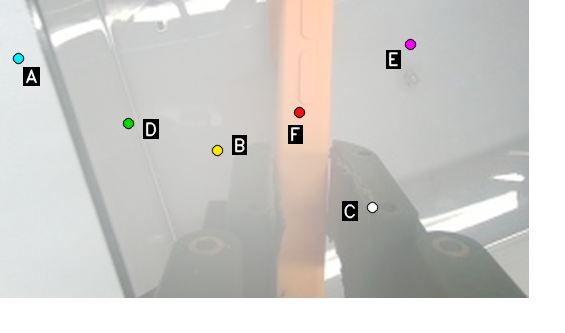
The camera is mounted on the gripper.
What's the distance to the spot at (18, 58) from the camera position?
15.5 centimeters

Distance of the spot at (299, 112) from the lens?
8.9 centimeters

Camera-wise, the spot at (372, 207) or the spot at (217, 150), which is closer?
the spot at (372, 207)

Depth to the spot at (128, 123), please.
16.3 centimeters

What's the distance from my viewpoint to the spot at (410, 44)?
18.4 centimeters

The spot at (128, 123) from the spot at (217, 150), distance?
3.5 centimeters

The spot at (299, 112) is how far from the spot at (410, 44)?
11.6 centimeters

